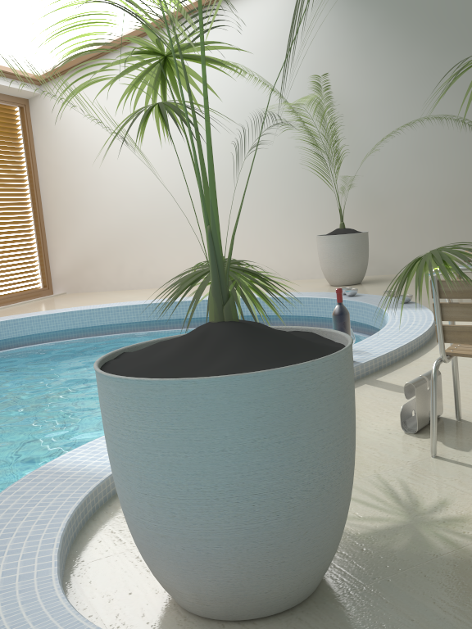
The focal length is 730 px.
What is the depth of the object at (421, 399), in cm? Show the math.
Opposite edges: (422, 374), (422, 428)
Real size ~ 23.7 cm
Apparent size = 428 - 374 = 54 px
Distance = focal length * real size / apparent size = 730 * 23.7 / 54 = 320.4 cm
